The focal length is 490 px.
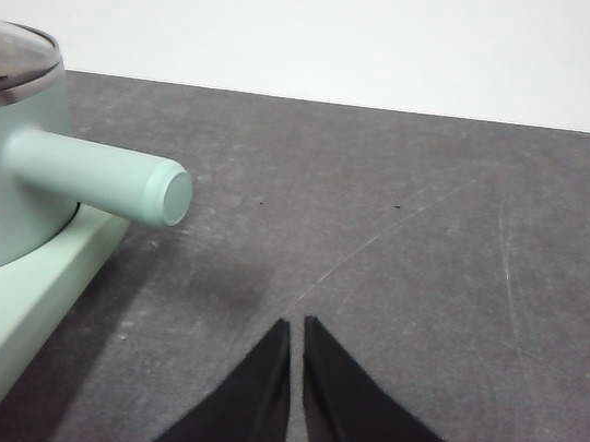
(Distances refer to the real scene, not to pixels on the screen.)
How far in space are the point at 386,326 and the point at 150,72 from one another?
0.561 metres

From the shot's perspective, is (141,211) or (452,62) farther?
(452,62)

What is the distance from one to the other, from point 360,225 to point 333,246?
4.4cm

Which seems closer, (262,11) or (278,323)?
(278,323)

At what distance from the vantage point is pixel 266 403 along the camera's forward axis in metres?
0.083

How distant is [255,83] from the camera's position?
27.99 inches

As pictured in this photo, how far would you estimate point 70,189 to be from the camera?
0.223 m

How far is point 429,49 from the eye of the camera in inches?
25.94

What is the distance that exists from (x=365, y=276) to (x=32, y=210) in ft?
0.727

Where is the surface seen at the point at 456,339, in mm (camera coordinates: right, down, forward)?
(103, 76, 316)

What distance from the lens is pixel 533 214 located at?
1.546ft

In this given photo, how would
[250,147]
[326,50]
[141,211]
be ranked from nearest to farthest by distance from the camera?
[141,211] → [250,147] → [326,50]

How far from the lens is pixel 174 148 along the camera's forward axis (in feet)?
1.723

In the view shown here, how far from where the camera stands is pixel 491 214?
46.4 cm

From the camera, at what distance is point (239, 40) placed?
2.243ft

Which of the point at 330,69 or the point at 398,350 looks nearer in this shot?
the point at 398,350

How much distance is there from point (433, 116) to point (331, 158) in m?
0.241

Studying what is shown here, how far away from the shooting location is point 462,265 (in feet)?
1.270

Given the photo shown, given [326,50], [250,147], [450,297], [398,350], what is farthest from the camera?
[326,50]

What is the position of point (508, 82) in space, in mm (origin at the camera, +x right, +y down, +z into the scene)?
(288, -188, 667)

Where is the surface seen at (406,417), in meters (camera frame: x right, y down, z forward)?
(0.017, 0.031, 0.078)

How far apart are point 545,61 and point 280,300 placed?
53.2cm

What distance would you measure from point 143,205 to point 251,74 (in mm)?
536
